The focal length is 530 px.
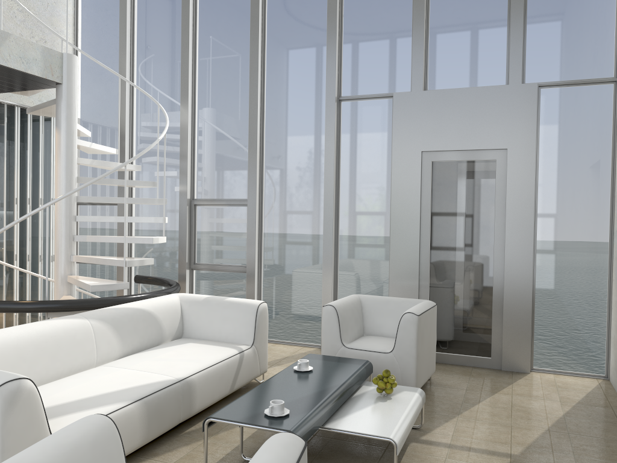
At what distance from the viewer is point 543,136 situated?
5024 mm

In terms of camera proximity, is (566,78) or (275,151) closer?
(566,78)

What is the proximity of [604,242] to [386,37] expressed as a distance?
115 inches

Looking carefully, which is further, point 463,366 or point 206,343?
point 463,366

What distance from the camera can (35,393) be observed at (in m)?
2.35

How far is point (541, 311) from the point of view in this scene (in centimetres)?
505

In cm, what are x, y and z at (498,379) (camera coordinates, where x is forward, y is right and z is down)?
(478, 170, 132)

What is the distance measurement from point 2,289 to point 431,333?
489 cm

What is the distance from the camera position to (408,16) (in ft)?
17.9

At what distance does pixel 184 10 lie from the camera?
20.7ft

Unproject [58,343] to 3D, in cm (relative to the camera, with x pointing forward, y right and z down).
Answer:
(336, -157, 71)

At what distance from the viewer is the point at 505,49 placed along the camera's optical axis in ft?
16.8

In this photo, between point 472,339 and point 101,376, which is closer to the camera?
point 101,376

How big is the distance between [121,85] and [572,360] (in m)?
5.90

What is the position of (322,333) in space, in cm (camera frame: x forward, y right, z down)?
(444, 12, 84)

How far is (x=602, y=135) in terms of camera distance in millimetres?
4849

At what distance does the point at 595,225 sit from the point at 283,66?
3575 mm

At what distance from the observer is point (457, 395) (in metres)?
4.33

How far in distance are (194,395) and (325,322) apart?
1.30 meters

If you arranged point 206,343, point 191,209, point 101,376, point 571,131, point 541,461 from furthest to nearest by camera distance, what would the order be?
point 191,209, point 571,131, point 206,343, point 101,376, point 541,461

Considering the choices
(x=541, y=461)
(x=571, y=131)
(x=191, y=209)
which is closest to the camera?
(x=541, y=461)

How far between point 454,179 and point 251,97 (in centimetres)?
242

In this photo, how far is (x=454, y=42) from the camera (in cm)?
531
